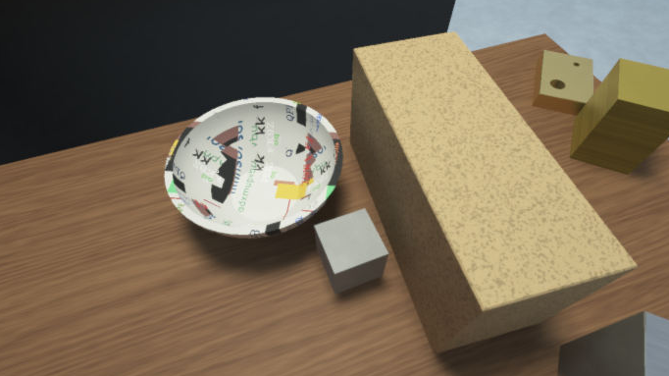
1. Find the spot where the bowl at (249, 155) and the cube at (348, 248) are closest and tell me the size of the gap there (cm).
approximately 0.6 centimetres
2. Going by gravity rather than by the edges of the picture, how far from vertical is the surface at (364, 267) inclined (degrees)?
approximately 1 deg
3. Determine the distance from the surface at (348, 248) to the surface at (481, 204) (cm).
approximately 7.8 centimetres
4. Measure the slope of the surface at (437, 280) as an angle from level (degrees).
approximately 90 deg
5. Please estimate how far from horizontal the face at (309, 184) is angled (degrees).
approximately 45 deg
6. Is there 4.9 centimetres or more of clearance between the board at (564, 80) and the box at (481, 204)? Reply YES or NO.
YES
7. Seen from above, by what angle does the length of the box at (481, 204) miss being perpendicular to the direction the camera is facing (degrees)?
approximately 75 deg
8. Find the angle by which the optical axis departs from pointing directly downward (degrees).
approximately 36 deg
